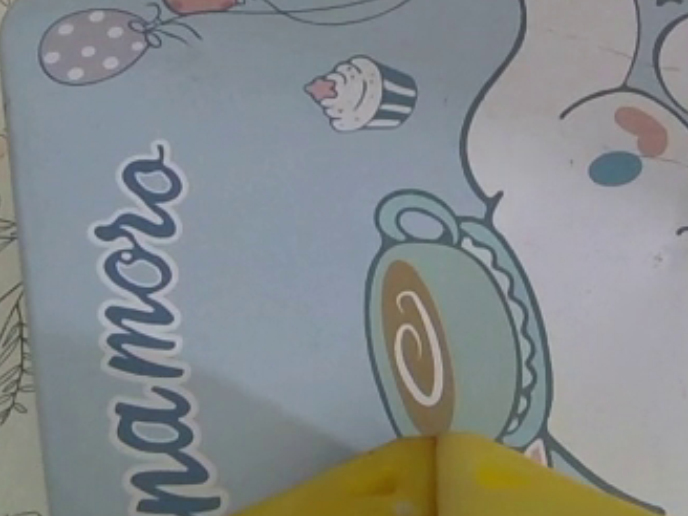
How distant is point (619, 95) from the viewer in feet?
0.389

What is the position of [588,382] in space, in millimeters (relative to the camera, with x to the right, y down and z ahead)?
(31, 16, 102)

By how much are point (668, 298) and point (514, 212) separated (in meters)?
0.023

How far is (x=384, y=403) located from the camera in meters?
0.103

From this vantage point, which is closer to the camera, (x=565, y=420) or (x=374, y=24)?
(x=565, y=420)

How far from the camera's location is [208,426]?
0.340 feet

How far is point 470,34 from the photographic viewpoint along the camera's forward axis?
4.93 inches

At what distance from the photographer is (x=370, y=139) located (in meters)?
0.119

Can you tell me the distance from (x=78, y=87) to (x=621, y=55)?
8.4 centimetres

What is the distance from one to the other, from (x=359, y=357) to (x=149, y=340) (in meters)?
0.027

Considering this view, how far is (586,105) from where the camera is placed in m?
0.118

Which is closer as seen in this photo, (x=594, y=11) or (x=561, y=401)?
(x=561, y=401)

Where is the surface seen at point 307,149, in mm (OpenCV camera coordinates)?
(-5, -16, 119)

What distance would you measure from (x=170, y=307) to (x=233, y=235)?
13 mm

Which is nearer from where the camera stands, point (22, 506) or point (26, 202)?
point (26, 202)

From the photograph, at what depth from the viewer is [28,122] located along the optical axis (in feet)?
0.412

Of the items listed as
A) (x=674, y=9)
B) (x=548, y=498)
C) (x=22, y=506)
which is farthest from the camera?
(x=22, y=506)

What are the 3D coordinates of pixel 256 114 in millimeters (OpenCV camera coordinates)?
(-13, -22, 122)

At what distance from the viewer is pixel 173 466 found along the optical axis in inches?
4.03

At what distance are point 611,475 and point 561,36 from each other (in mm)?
66

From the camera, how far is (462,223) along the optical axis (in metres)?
0.112

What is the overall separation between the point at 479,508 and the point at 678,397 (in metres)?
0.039

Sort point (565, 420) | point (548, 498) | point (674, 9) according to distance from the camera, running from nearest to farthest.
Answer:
point (548, 498), point (565, 420), point (674, 9)
